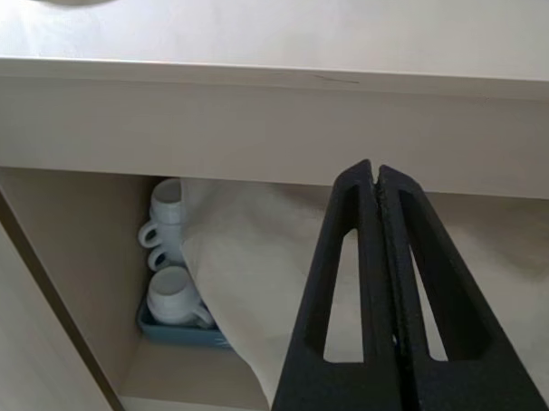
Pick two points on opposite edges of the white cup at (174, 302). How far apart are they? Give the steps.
Actual size ~ 7.8 cm
Edges: (158, 272), (186, 325)
Apparent size = sqrt((186 - 158)**2 + (325 - 272)**2) = 60 px
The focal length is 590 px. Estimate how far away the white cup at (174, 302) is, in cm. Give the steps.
Depth = focal length * actual size / apparent size = 590 * 7.8 / 60 = 76.7 cm
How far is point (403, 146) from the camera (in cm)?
40.5
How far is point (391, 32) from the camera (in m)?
0.40
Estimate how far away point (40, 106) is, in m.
0.42
